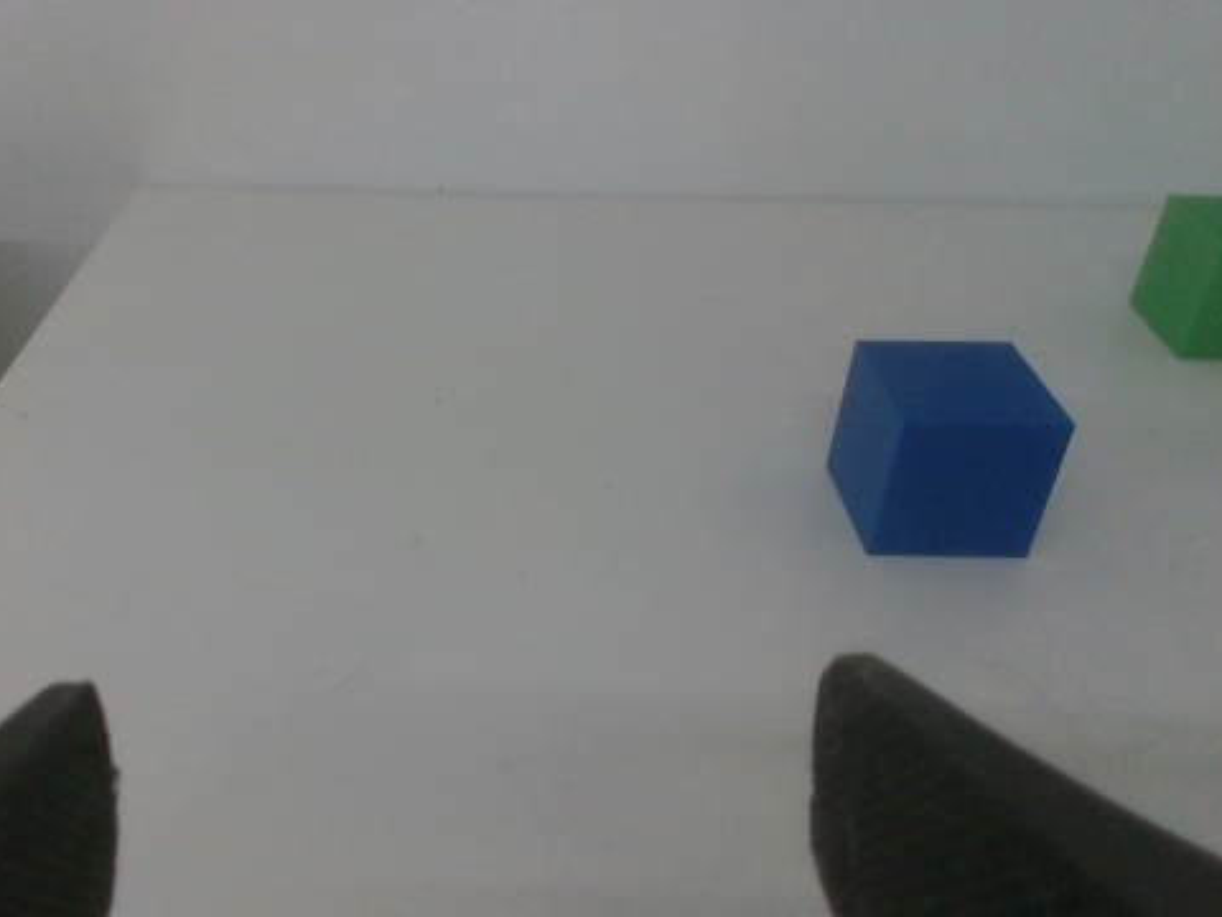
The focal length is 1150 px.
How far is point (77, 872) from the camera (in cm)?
10.7
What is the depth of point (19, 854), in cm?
9.5
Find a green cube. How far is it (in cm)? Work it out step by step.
Position in the image: (1197, 276)
Opposite edges: (1190, 197), (1190, 357)
Apparent size = 357 - 197 = 160 px
Actual size ≈ 6.6 cm
Depth = focal length × actual size / apparent size = 1150 × 6.6 / 160 = 47.4 cm
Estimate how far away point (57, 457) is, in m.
0.41
